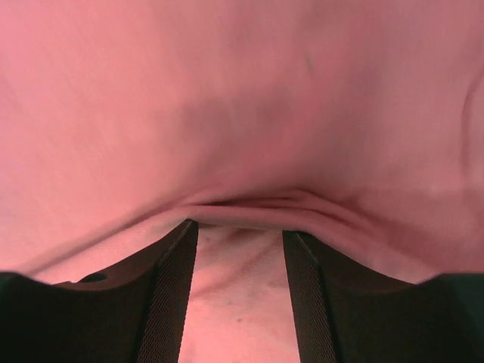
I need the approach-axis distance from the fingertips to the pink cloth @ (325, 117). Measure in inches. 0.7 inches.
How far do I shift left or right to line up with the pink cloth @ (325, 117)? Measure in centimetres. Right by 3.5 centimetres.
